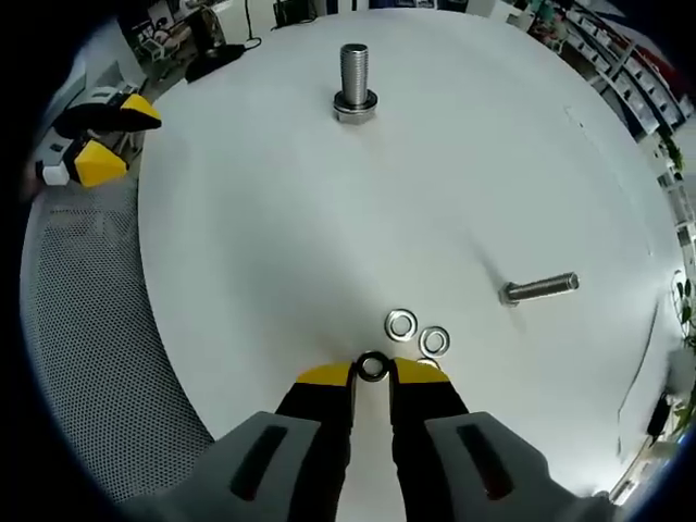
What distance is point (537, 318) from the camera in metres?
0.128

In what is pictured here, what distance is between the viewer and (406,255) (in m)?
0.139

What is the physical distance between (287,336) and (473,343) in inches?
4.51

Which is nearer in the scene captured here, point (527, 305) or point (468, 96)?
point (527, 305)

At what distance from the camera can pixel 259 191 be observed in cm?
15.1

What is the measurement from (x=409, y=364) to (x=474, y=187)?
133 millimetres

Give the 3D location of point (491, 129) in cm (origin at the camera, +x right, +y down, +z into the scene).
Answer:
(12.4, -12.6, 17.0)

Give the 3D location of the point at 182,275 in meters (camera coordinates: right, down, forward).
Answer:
(-0.138, 0.011, 0.135)

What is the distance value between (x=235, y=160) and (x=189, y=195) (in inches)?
2.03

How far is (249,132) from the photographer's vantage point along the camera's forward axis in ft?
0.549

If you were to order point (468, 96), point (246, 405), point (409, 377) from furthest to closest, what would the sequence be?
point (468, 96)
point (246, 405)
point (409, 377)

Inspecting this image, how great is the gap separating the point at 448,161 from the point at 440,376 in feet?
0.490

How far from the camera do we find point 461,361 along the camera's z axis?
0.404 ft

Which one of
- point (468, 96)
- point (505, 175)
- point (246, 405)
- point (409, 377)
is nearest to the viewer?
point (409, 377)

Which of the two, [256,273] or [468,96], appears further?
[468,96]

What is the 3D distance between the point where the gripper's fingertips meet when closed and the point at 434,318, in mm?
38

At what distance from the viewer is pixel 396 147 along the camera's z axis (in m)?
0.160

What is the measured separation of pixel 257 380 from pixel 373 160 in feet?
0.558

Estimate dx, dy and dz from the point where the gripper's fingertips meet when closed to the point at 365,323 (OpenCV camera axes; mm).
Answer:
(-9, -19, 2)

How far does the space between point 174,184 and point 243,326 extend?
159 mm

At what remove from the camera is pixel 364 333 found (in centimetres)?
12.8

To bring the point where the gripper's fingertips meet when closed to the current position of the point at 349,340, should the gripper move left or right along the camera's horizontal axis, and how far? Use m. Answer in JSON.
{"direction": "left", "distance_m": 0.019}

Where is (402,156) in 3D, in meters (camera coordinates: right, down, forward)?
(0.030, -0.078, 0.158)

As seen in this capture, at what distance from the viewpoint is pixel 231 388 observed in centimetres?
11.7

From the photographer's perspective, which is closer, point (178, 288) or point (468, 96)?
point (178, 288)

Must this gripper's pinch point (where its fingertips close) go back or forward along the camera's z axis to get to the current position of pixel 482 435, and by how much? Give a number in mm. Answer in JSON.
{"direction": "back", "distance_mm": 81}

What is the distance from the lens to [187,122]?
7.11 inches
